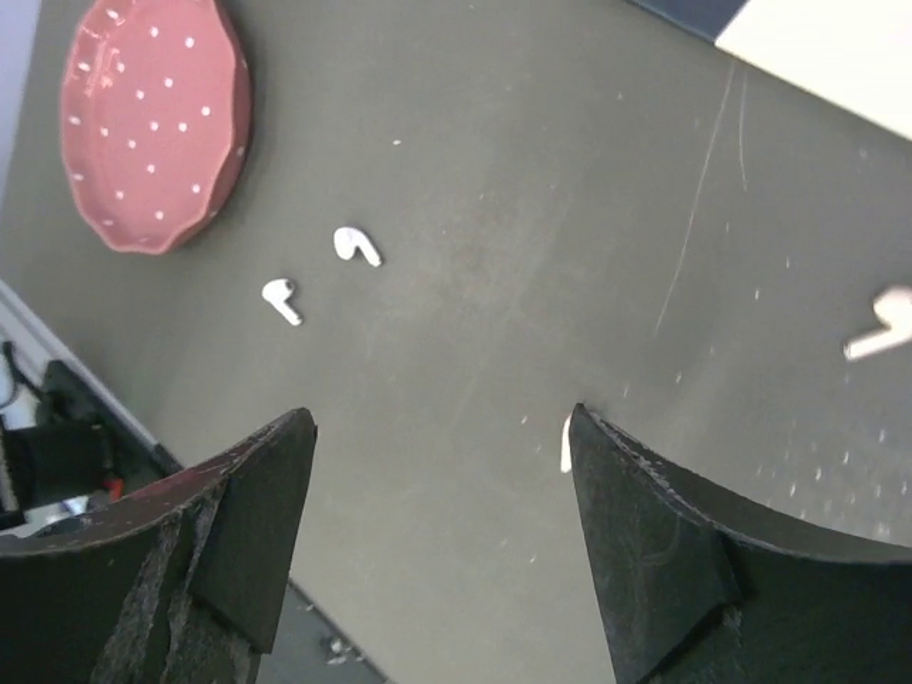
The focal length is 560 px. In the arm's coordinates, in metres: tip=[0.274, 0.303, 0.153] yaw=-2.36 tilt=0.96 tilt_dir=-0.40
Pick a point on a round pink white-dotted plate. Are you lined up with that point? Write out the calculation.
Round pink white-dotted plate: at (157, 79)
Where the gripper would land if lowered vertically: (581, 385)
Gap right in the image ≈ -0.301 m
Gap up in the image ≈ 0.205 m
Image right, in the arm's axes = (cos(yaw), sin(yaw)) = (cos(-2.36), sin(-2.36)) = (-0.710, -0.704)
Image up, in the arm's axes = (-sin(yaw), cos(yaw)) = (0.704, -0.710)
Move = gap right × image right + gap up × image up = -0.301 × (-0.710, -0.704) + 0.205 × (0.704, -0.710) = (0.358, 0.066) m
Goal = tip + move = (0.274, 0.303) + (0.358, 0.066) = (0.632, 0.369) m
Distance to move = √(0.358² + 0.066²) = 0.364 m
Lined up (within 0.02 m)? 0.364 ≥ 0.02, so no
